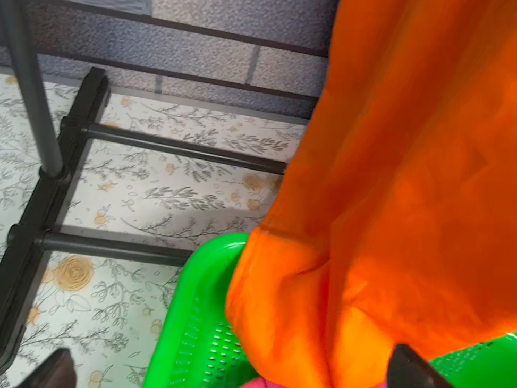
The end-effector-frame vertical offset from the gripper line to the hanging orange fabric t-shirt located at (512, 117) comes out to 3.4 centimeters up.
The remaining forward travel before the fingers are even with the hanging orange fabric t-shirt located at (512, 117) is 8.0 centimeters.
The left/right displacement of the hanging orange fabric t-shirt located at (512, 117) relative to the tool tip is 12.0 centimeters to the right.
